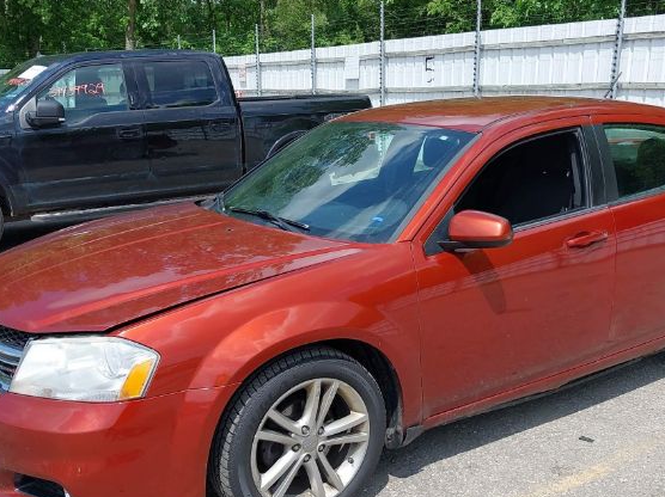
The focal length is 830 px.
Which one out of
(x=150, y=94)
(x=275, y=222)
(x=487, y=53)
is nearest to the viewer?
(x=275, y=222)

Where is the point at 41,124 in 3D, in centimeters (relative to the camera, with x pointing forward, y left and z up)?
(807, 277, 117)

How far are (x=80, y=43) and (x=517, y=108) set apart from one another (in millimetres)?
36310

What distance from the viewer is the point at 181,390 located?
2.86m

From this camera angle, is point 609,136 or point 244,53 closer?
point 609,136

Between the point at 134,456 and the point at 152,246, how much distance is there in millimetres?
1108

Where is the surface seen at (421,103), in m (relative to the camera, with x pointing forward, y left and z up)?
(4.67, -0.50, 0.81)

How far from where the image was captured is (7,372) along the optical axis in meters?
3.05

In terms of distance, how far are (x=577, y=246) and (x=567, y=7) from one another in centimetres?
1907

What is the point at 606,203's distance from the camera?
4033 millimetres

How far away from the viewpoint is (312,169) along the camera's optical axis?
420 centimetres

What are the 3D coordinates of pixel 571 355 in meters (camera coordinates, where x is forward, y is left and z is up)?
(3.95, -1.15, -0.52)

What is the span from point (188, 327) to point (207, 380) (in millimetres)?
196

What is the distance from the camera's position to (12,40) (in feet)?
115

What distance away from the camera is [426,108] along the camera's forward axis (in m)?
4.42

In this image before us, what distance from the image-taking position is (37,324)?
297cm

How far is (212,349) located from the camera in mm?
2920

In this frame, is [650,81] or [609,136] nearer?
[609,136]

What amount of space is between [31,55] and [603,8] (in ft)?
85.1

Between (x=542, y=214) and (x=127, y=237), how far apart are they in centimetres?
194

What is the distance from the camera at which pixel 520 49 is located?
13.4 metres

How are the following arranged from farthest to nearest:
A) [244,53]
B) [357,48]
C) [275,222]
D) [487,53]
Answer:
[244,53] → [357,48] → [487,53] → [275,222]

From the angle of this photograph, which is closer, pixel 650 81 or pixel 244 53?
pixel 650 81
